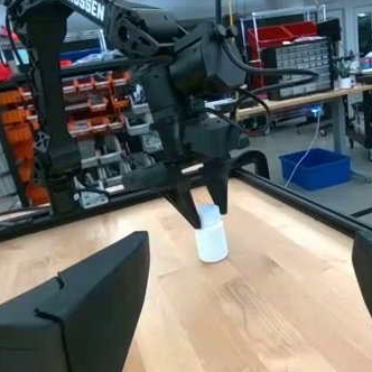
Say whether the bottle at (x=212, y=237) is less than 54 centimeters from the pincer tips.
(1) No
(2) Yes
2
